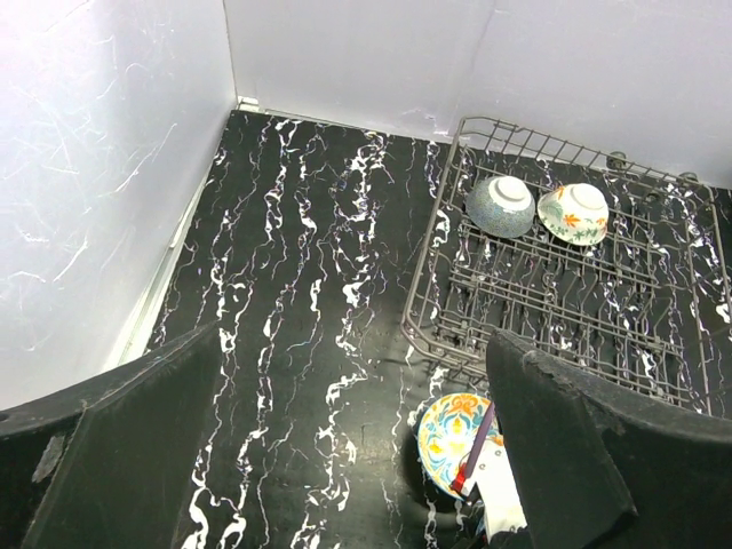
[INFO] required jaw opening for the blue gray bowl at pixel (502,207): 11 centimetres.
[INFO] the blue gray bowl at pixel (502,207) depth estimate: 70 centimetres.
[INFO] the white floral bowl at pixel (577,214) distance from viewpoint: 71 centimetres.
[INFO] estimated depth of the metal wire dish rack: 70 centimetres.
